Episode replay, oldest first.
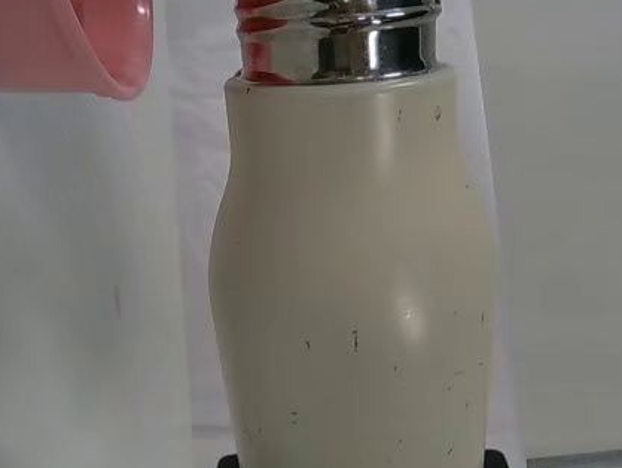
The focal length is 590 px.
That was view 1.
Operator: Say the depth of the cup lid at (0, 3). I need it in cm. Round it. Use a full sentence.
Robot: The image puts the cup lid at (0, 3) at a depth of 10 centimetres.
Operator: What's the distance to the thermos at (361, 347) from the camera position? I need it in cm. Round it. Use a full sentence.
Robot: From where the picture was taken, the thermos at (361, 347) is about 12 centimetres away.
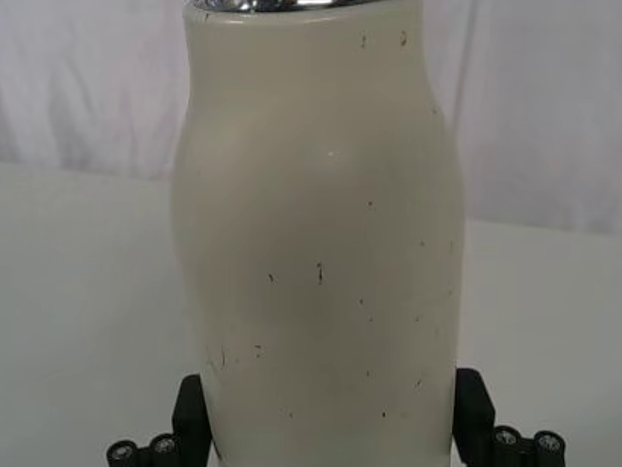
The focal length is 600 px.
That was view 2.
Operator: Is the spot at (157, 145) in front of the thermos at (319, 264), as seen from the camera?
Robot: no
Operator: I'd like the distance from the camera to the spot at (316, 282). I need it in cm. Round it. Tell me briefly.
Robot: The depth of the spot at (316, 282) is 12 centimetres.
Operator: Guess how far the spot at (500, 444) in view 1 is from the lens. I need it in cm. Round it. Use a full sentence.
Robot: The spot at (500, 444) in view 1 sits 54 centimetres from the camera.
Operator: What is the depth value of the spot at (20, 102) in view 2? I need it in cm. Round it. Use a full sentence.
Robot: Seen from the camera, the spot at (20, 102) in view 2 lies at a depth of 65 centimetres.
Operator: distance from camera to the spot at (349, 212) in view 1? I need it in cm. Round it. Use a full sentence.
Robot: The spot at (349, 212) in view 1 sits 11 centimetres from the camera.
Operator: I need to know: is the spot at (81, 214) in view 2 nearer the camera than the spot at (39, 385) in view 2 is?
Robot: no
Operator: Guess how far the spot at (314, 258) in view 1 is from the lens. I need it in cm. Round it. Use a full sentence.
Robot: The spot at (314, 258) in view 1 is at a depth of 11 centimetres.
